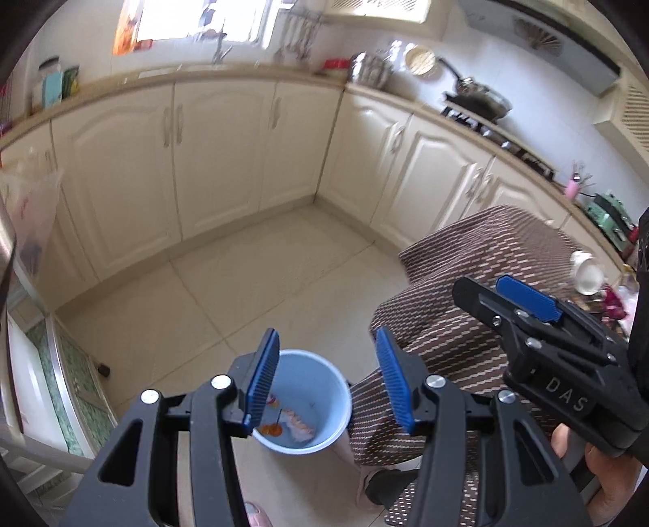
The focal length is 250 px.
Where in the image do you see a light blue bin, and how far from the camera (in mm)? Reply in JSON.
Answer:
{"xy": [325, 373], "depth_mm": 573}

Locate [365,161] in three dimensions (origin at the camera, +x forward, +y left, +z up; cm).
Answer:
(119.6, -19.9, 56.2)

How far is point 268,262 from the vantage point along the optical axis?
1117 mm

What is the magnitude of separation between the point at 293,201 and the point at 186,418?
4.673 feet

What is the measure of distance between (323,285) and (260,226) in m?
0.490

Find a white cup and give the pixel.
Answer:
[586,273]

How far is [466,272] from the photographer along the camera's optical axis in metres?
0.319

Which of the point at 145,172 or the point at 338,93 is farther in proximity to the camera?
the point at 338,93

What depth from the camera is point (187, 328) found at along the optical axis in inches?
31.05

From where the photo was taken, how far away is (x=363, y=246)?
54.22 inches

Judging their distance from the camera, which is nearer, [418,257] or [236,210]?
[418,257]

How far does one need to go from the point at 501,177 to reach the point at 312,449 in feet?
3.637

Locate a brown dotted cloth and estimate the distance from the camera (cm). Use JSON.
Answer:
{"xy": [466, 260], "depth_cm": 32.4}

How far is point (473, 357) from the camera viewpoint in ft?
0.813

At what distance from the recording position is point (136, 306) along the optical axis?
77.3 centimetres

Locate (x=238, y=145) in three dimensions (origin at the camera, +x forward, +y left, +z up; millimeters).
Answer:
(880, 359, 508)

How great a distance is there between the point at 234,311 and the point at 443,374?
793mm

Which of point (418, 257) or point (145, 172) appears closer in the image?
point (418, 257)

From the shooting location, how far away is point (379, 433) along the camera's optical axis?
1.179ft

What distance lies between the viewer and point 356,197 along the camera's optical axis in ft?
4.391
